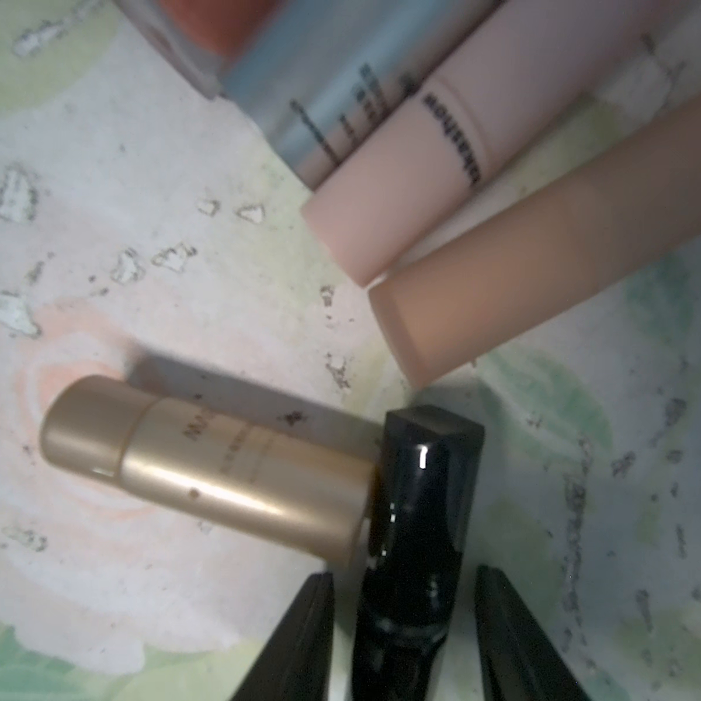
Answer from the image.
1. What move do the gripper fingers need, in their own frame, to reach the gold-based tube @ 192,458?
0.039 metres to the left / 0.040 metres up / 0.004 metres back
